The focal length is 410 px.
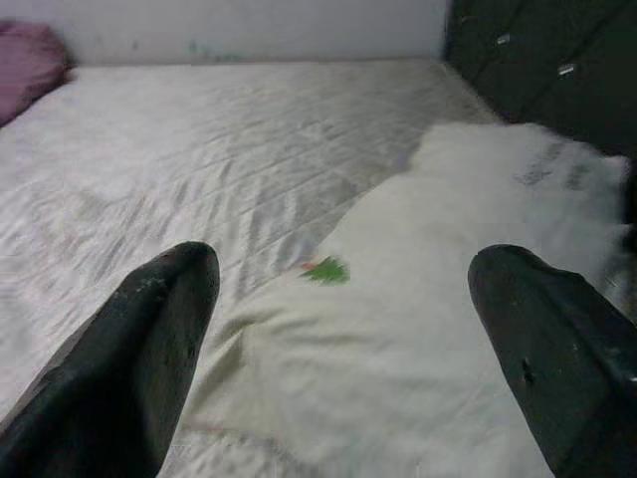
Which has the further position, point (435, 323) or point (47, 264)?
point (47, 264)

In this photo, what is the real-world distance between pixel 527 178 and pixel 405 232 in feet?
0.577

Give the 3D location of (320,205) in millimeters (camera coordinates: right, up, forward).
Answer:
(2, 57, 723)

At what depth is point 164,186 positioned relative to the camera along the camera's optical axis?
2.549 ft

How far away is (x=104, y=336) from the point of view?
0.060m

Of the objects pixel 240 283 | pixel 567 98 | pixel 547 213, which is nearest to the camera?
pixel 547 213

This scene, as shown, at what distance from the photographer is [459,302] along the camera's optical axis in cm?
34.6

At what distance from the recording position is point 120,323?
63mm

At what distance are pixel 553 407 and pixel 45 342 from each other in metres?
0.586

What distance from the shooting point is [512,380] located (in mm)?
84

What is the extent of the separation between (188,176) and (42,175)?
11.93 inches

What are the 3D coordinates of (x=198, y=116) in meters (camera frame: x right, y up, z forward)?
(-0.309, 0.310, 1.029)

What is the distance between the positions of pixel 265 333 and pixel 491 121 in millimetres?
832

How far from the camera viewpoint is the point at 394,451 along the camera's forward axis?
313 mm

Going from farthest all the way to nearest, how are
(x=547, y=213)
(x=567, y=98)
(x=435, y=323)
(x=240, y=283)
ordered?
(x=567, y=98), (x=240, y=283), (x=547, y=213), (x=435, y=323)

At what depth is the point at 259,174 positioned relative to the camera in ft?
2.642

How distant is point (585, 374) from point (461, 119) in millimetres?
1031

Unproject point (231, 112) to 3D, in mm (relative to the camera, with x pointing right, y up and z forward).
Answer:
(-230, 326, 1050)

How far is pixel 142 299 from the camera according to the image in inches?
2.68

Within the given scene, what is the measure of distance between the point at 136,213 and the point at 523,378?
729mm

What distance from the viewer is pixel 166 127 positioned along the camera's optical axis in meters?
0.979

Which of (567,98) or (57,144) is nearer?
(567,98)

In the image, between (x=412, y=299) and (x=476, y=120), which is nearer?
(x=412, y=299)
